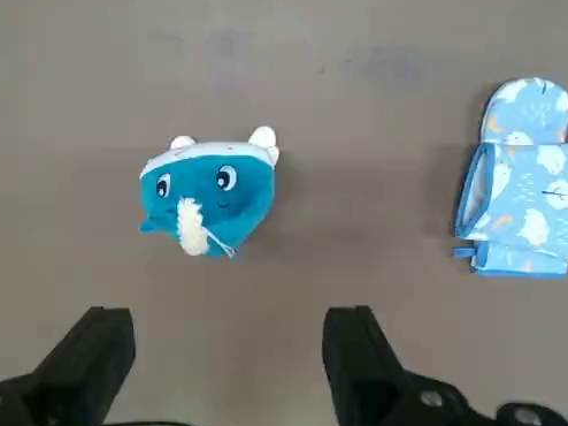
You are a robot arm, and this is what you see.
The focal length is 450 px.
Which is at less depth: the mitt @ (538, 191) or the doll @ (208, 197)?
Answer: the doll
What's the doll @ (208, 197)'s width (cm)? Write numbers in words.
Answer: fourteen centimetres
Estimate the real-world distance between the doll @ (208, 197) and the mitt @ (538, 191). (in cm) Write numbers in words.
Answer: forty-three centimetres
